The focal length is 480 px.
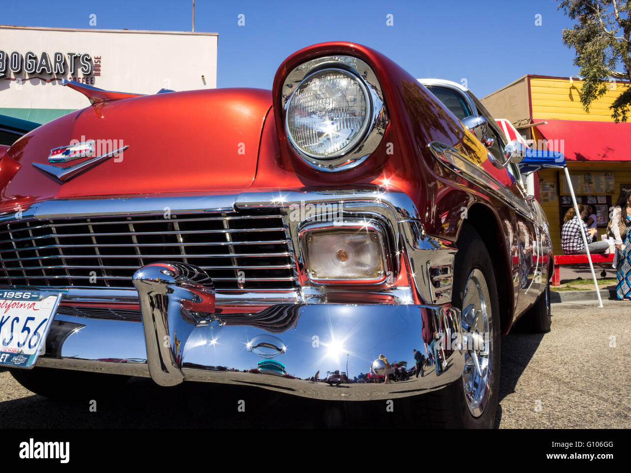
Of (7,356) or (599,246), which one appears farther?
(599,246)

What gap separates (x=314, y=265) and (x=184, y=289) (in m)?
0.34

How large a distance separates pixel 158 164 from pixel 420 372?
1010mm

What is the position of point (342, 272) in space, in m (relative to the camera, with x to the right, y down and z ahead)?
(0.07, 0.10, 1.29)

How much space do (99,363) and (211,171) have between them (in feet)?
2.03

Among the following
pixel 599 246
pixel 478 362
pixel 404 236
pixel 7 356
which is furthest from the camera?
pixel 599 246

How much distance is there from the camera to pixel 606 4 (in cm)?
970

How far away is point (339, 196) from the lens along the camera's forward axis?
49.6 inches

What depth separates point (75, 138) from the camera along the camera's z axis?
1.67 metres

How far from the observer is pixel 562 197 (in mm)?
12139

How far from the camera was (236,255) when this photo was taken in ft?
4.49

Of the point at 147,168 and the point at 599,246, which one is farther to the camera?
the point at 599,246

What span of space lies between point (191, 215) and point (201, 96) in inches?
18.3

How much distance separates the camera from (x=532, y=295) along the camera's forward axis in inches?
109

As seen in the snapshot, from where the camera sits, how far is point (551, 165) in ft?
16.8

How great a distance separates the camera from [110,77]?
11.6m

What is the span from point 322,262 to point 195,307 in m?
0.36

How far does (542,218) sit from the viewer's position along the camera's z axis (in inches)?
139

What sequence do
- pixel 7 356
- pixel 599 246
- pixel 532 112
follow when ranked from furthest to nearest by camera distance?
pixel 532 112 > pixel 599 246 > pixel 7 356

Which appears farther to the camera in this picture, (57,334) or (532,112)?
(532,112)

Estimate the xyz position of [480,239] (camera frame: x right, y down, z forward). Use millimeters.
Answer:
(573, 9, 1684)

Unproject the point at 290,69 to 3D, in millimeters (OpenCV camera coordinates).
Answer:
(-69, -467, 1356)

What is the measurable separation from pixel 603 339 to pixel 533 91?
9701 millimetres
